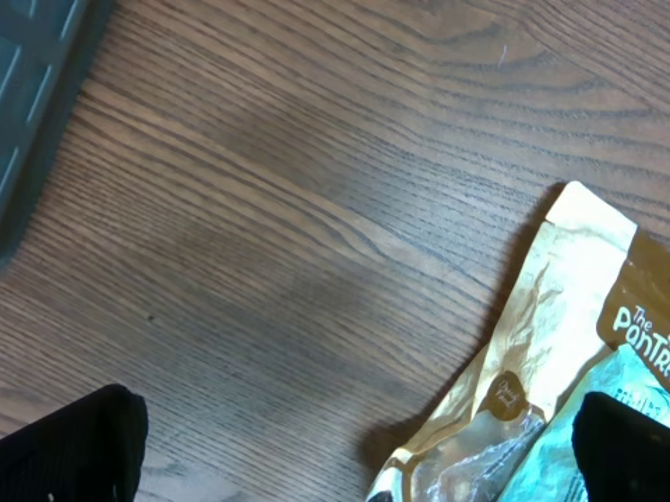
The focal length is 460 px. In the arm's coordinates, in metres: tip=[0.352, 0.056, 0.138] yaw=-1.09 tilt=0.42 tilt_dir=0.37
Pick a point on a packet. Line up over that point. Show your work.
Packet: at (603, 294)
Spot straight below the gripper: (339, 304)
Error right in the picture ≈ 0.129 m
Error up in the picture ≈ 0.009 m
Picture right, in the arm's axes = (cos(yaw), sin(yaw)) = (cos(-1.09), sin(-1.09)) = (0.462, -0.887)
Picture up, in the arm's axes = (-sin(yaw), cos(yaw)) = (0.887, 0.462)
Move = error right · picture right + error up · picture up = 0.129 · (0.462, -0.887) + 0.009 · (0.887, 0.462) = (0.068, -0.110) m
Goal = tip + move = (0.352, 0.056) + (0.068, -0.110) = (0.420, -0.054) m
Distance to move = √(0.068² + (-0.110)²) = 0.129 m
Lined up to begin with (within 0.02 m)? 0.129 ≥ 0.02, so no
